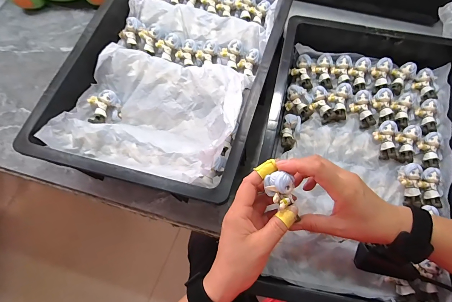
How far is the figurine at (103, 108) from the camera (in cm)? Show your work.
Edges: (87, 101), (120, 101)
True span: about 5.6 cm
Apparent span = 120 - 87 = 33 px
Focal length: about 260 px
Depth = focal length * true span / apparent span = 260 * 5.6 / 33 = 44.1 cm
